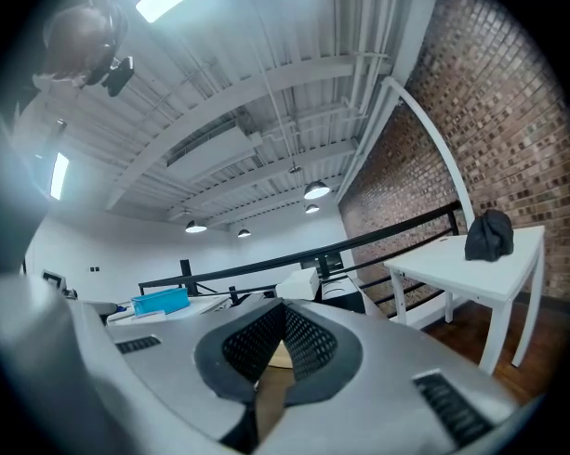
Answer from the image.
Query: Given the spot at x=258, y=233 and the spot at x=161, y=214, return the one farther from the camera.
A. the spot at x=258, y=233
B. the spot at x=161, y=214
Result: A
Query: Of the spot at x=326, y=136 and the spot at x=189, y=196, is the latter farther from the camera?
A. Yes
B. No
Result: A
Query: Let me check the distance from the spot at x=245, y=166 to the spot at x=329, y=231.
A. 2.70 meters
B. 4.33 meters
Result: B
Query: What distance separates the spot at x=348, y=156 from the camera?
A. 3.38 meters
B. 5.44 meters
Result: A
Query: Tell me the distance from the viewpoint to the spot at x=329, y=231.
A. 5.85 meters
B. 3.02 meters
Result: A
Query: depth from camera for the spot at x=245, y=166
A. 21.35 meters
B. 2.95 meters
C. 5.71 meters
D. 11.04 meters
Result: B
